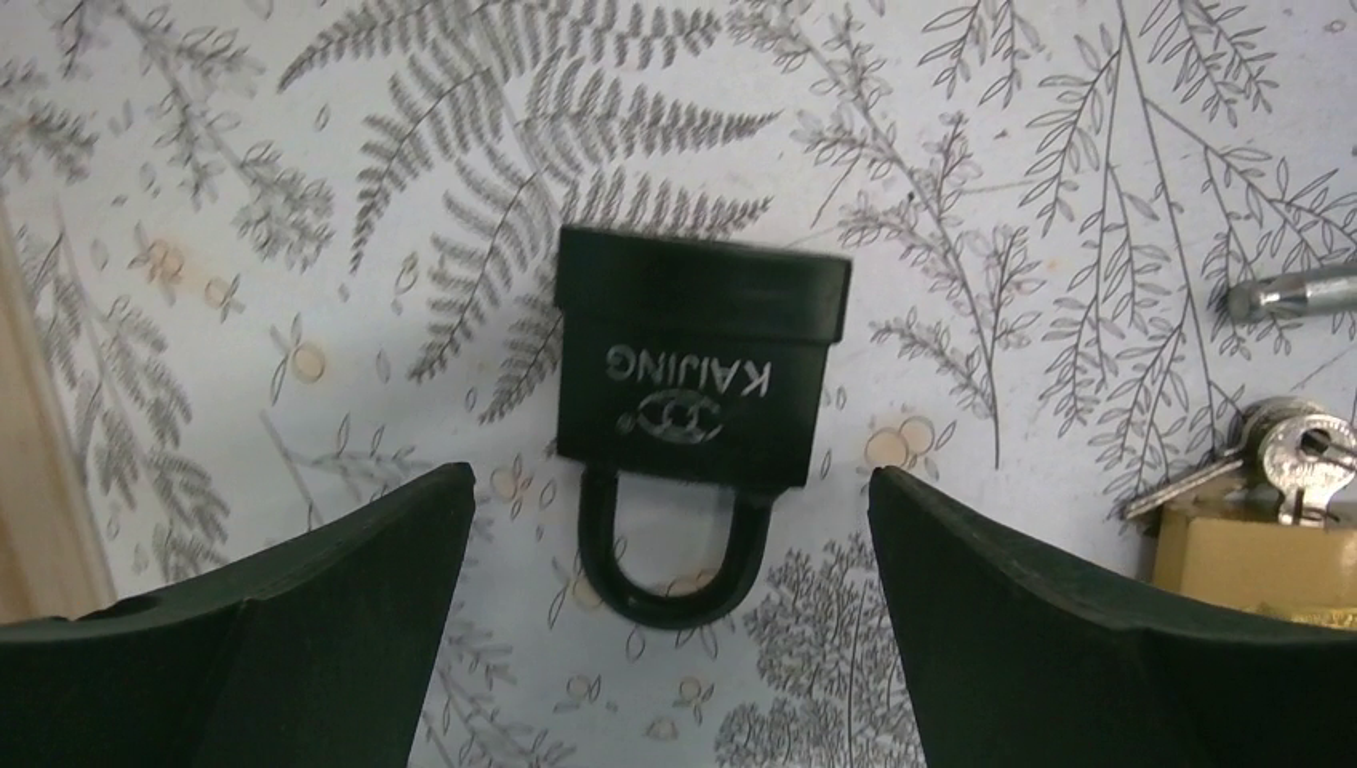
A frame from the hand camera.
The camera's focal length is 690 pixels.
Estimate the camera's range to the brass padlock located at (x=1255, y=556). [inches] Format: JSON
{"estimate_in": 5.5}
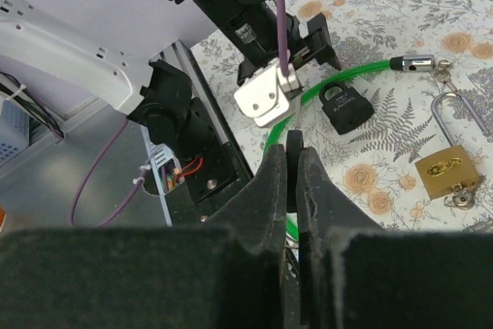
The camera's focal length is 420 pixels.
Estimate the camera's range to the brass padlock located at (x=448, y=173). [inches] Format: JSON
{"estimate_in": 17.8}
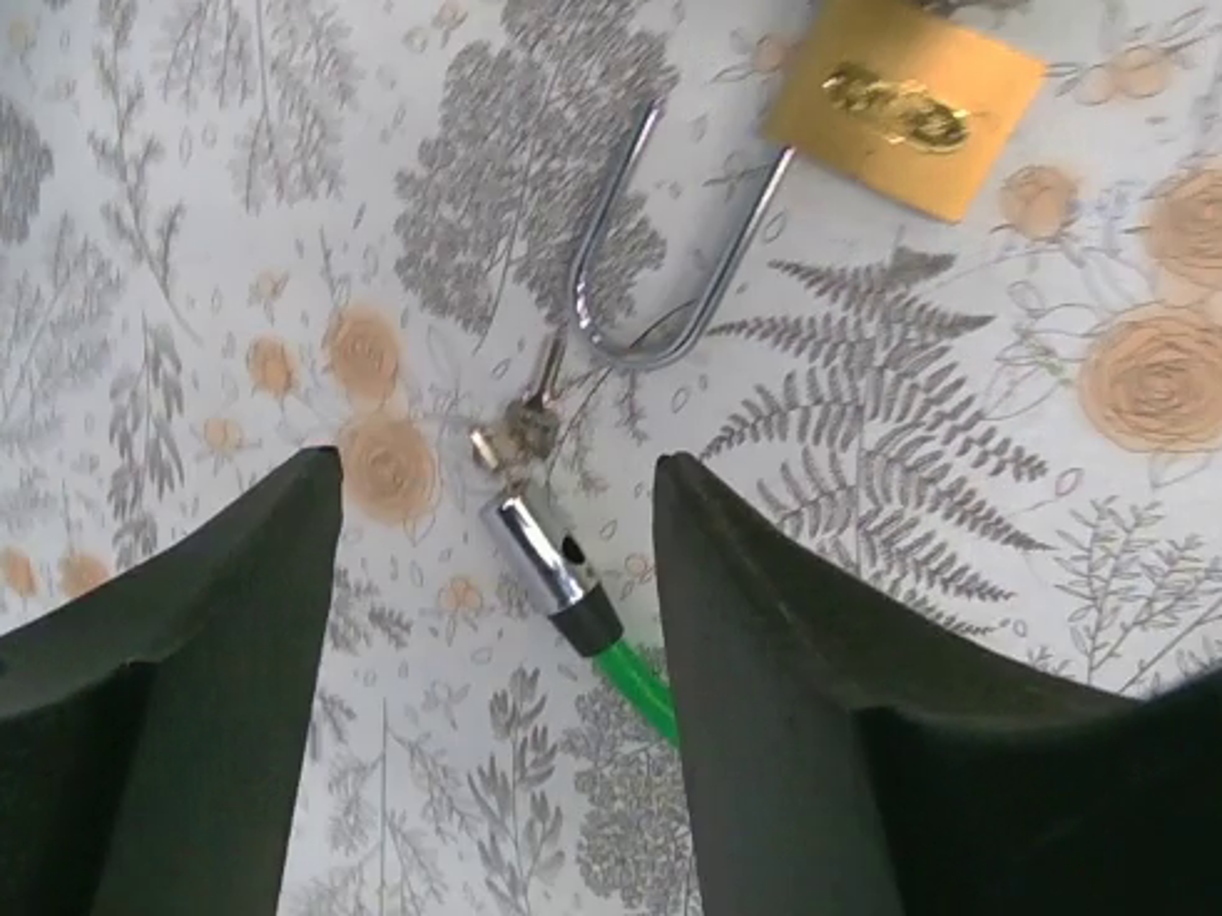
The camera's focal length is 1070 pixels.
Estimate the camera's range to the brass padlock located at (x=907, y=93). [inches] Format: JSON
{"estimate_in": 10.6}
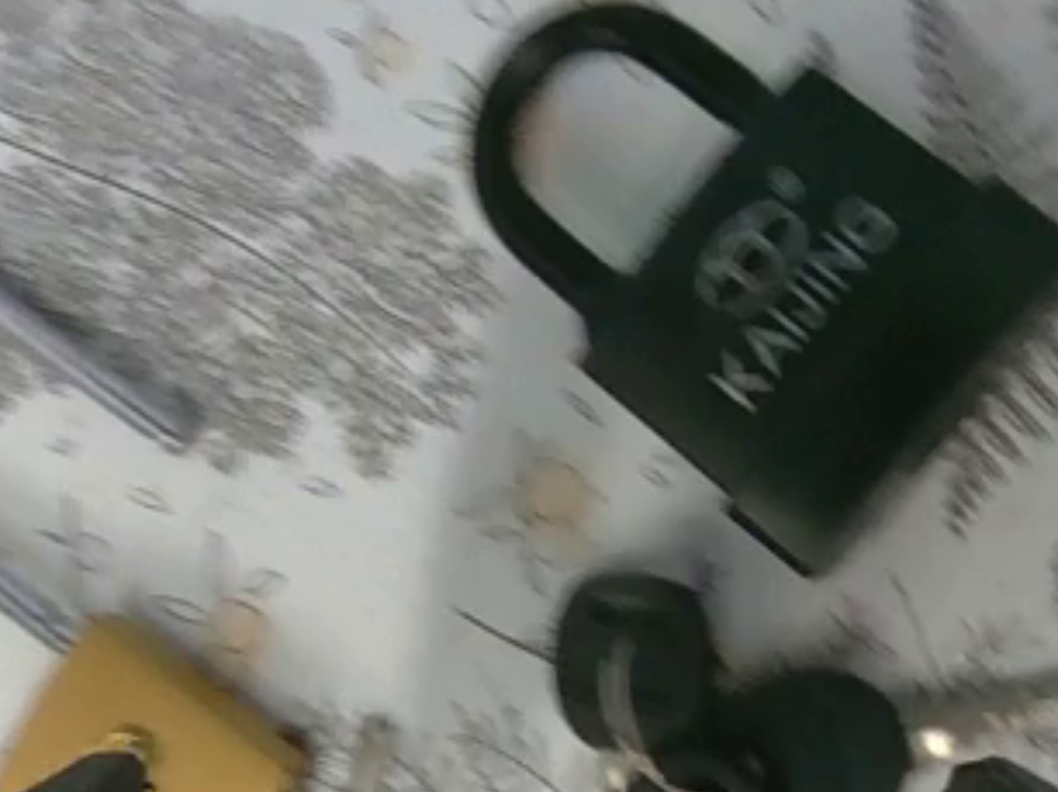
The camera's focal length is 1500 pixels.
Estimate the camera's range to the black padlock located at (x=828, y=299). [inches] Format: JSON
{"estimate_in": 7.8}
